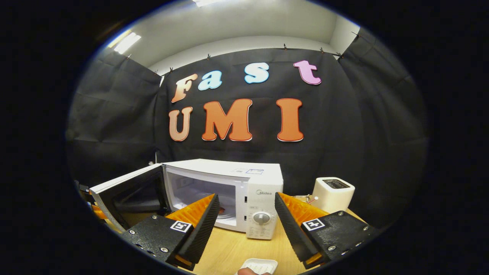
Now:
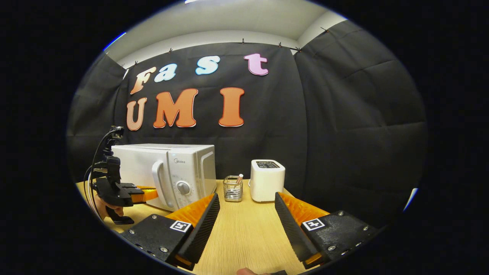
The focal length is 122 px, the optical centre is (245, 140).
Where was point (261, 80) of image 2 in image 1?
[316, 90]
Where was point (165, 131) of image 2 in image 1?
[215, 144]
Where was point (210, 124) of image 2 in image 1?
[267, 138]
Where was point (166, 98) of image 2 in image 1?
[216, 109]
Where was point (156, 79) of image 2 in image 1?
[200, 87]
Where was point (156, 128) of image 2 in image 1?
[205, 141]
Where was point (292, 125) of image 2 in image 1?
[348, 138]
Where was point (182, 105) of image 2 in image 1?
[236, 116]
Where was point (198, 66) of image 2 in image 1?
[246, 74]
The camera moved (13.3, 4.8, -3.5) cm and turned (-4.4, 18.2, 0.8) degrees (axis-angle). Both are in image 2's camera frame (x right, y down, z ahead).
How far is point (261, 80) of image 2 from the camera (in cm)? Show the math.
In image 1: (316, 90)
Lens distortion: too large to triangulate
Estimated depth: about 76.4 cm
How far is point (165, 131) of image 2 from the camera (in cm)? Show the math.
In image 1: (215, 144)
Lens distortion: too large to triangulate
Estimated depth: about 69.8 cm
